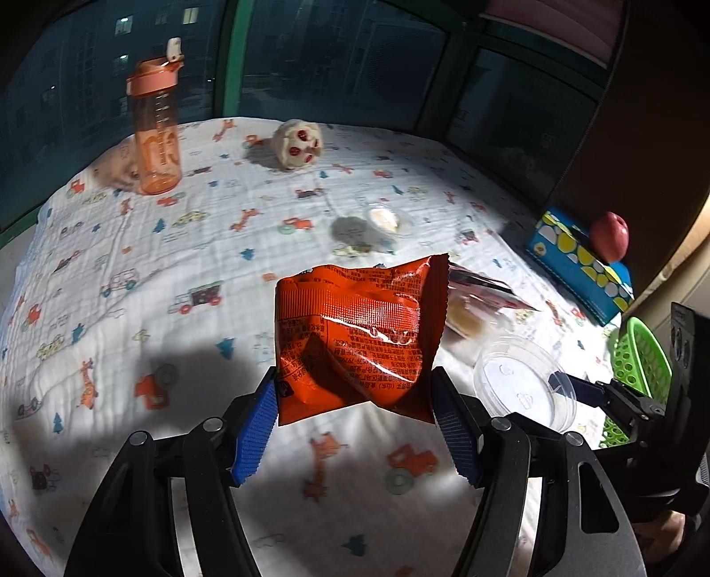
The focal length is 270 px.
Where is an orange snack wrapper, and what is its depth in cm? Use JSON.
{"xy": [360, 337], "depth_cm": 10.7}
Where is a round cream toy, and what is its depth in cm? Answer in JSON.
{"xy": [297, 144], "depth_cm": 37.6}
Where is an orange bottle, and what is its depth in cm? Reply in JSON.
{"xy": [158, 129], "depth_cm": 24.4}
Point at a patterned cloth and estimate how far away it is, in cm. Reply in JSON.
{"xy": [133, 275], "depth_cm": 22.0}
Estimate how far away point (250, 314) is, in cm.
22.8
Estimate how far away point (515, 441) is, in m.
0.061
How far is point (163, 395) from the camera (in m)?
0.162
